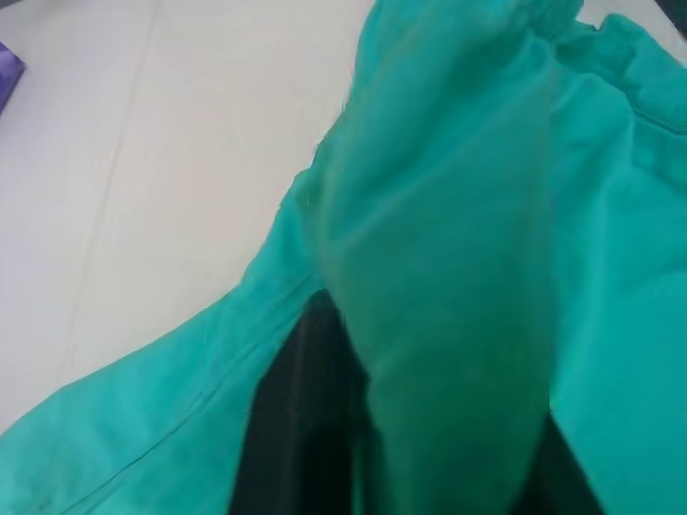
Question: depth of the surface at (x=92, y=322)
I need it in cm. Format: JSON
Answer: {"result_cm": 23.0}

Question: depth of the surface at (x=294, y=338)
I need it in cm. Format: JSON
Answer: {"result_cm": 7.3}

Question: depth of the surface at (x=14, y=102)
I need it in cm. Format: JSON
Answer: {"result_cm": 41.0}

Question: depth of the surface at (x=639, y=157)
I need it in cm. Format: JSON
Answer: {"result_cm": 14.3}

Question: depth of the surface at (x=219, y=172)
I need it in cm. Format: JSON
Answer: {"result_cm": 25.7}

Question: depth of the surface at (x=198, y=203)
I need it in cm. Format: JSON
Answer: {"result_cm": 25.0}

